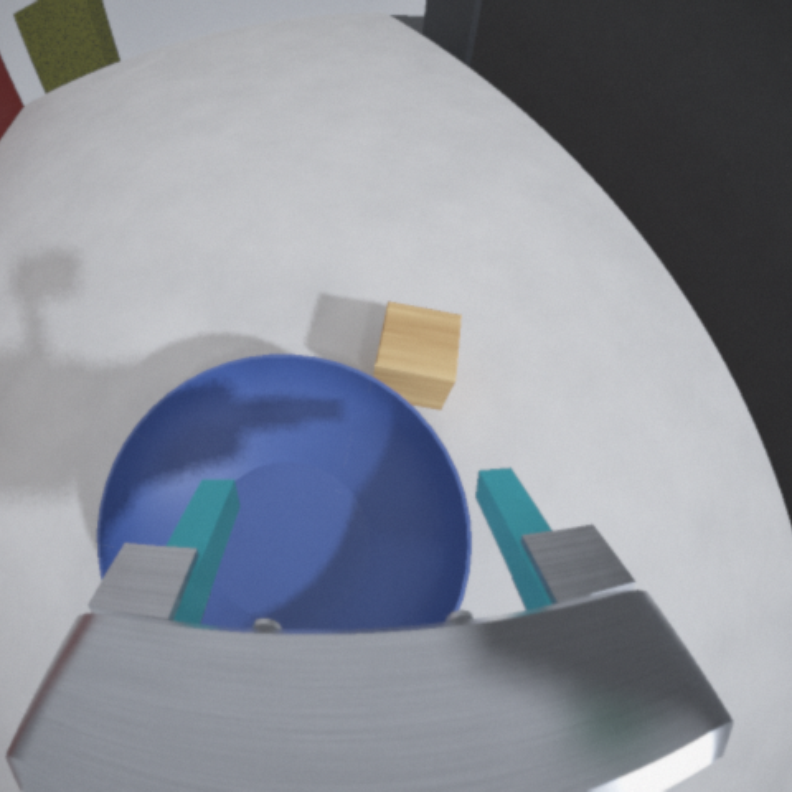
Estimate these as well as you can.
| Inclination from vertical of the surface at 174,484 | 51° |
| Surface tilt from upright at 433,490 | 35° |
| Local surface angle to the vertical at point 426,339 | 90° |
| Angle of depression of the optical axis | 65° |
